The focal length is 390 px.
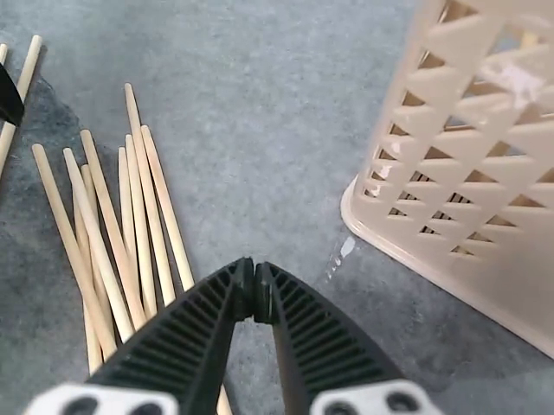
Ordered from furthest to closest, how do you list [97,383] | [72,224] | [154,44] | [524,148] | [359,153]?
[154,44] > [359,153] > [72,224] > [524,148] > [97,383]

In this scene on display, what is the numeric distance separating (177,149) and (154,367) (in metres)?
0.168

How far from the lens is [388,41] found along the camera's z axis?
279 mm

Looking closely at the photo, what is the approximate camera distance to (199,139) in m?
0.236

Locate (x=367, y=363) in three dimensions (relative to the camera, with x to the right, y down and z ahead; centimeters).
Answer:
(1.8, 3.4, 8.5)

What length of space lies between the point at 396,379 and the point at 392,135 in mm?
89

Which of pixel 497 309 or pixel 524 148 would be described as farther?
pixel 497 309

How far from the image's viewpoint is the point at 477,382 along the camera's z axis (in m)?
0.178

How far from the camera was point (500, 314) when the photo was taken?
0.608ft

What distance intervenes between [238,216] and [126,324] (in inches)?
2.98

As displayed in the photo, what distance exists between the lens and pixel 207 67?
0.263m

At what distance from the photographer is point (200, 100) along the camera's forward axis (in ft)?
0.818

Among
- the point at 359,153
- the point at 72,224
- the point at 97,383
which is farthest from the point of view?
the point at 359,153

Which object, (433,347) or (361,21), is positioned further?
(361,21)

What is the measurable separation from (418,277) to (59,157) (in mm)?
211

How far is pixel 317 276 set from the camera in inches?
7.83

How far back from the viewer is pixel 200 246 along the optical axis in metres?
0.204

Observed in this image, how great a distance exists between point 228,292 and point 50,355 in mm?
120

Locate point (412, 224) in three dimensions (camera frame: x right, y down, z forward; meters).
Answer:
(0.057, 0.007, 0.175)

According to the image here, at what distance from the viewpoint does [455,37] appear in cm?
9.9

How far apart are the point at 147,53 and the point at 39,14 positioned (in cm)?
9.3

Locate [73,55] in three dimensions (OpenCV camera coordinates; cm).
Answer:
(-14.3, -10.3, 26.4)

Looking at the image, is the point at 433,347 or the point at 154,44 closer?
the point at 433,347
